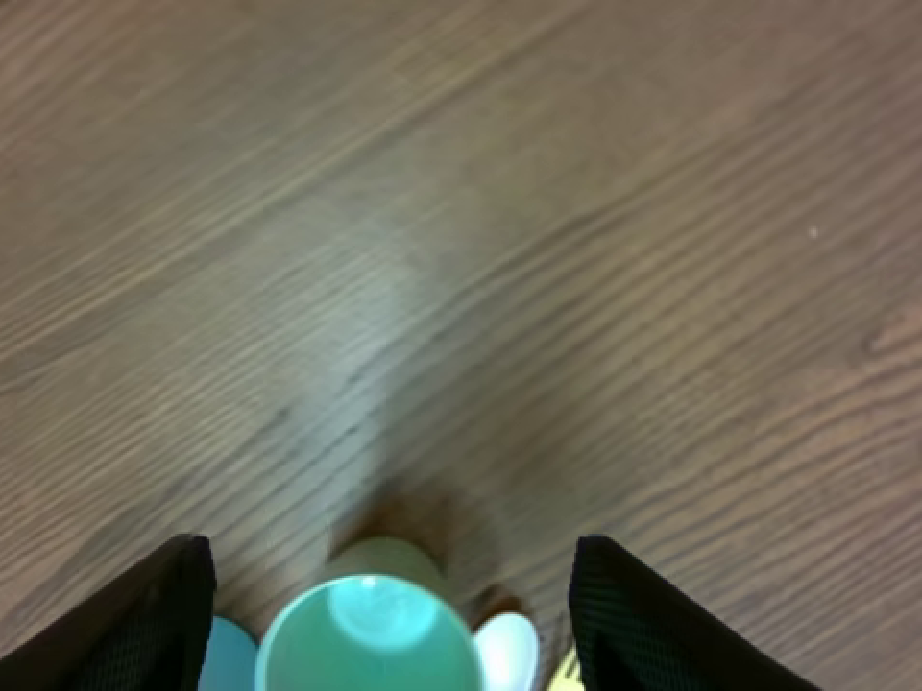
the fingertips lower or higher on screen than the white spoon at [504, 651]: Higher.
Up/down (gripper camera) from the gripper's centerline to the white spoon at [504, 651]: Down.
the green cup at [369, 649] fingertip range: 0.225 meters.
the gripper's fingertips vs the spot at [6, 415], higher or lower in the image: Lower.
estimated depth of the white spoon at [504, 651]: 0.281 meters.
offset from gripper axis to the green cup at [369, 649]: Left 0.006 meters; down 0.181 meters.
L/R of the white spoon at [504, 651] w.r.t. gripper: Right.
